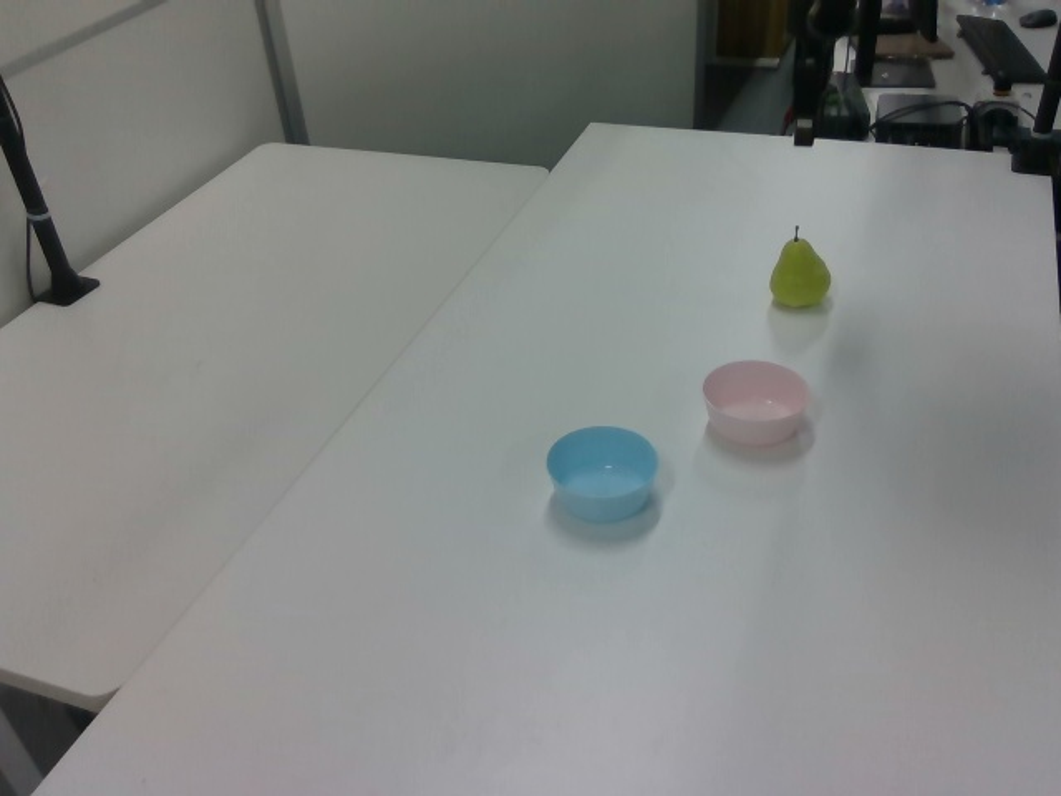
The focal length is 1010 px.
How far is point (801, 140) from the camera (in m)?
1.14
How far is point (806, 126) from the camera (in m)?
1.13
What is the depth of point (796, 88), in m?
1.09
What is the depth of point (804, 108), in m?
1.10
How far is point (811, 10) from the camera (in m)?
1.07
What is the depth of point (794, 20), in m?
1.09
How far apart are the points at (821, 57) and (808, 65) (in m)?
0.03
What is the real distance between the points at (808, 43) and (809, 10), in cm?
3.5
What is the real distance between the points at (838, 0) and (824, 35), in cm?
3.7
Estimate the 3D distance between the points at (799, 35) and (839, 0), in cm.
5.2
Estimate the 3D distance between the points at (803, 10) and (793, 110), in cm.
10.2
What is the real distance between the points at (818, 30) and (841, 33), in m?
0.03
